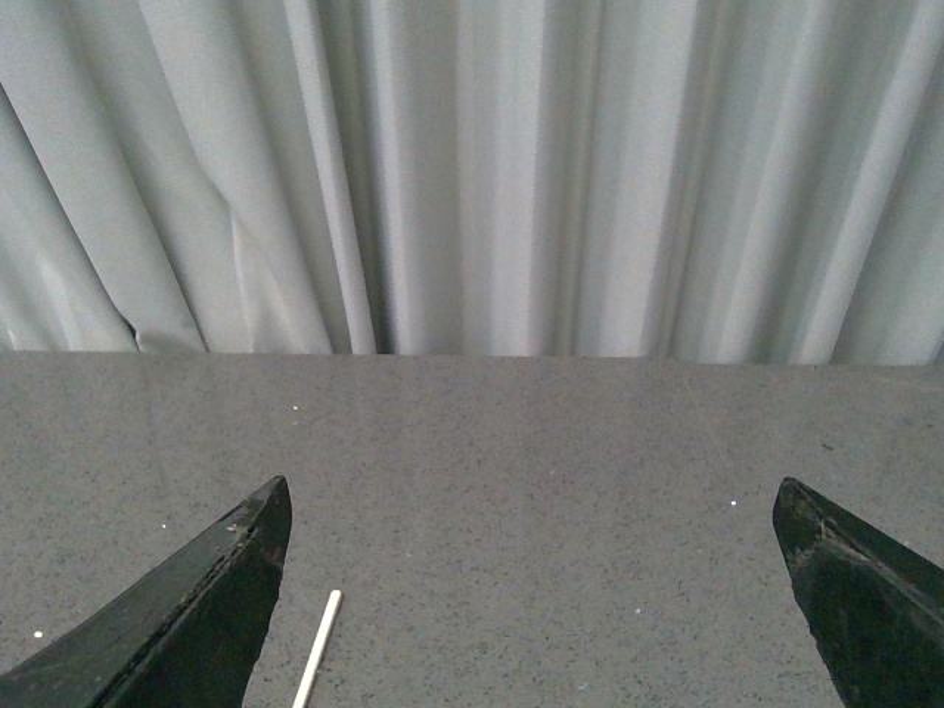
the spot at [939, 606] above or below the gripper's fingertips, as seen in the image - below
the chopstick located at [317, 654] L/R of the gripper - left
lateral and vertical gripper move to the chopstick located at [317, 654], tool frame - left 0.107m / down 0.277m
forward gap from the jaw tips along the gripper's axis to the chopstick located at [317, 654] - 0.151m
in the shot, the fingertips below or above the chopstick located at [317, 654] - above
